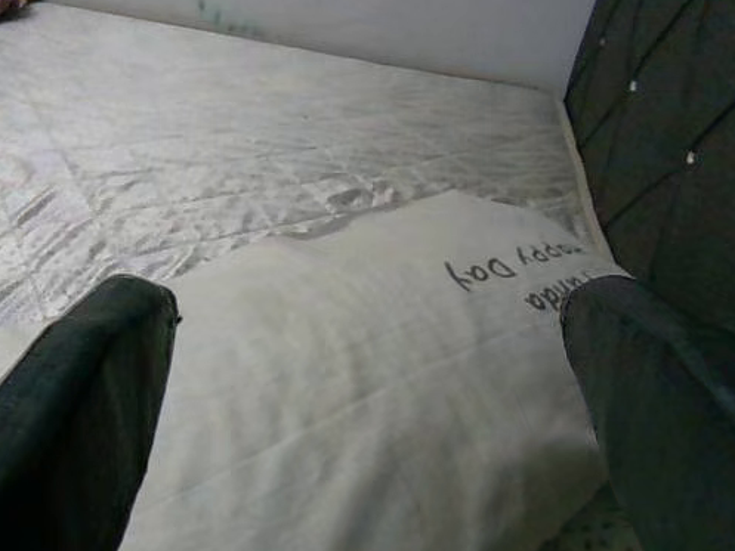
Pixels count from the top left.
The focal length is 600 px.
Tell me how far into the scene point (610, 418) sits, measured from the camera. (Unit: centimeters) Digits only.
9.4
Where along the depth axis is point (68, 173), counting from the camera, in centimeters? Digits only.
78.2
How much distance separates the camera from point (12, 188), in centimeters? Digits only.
73.6
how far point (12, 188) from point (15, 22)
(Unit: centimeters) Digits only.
72.4
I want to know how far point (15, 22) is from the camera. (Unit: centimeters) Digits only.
123.1
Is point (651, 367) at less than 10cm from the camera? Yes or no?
yes
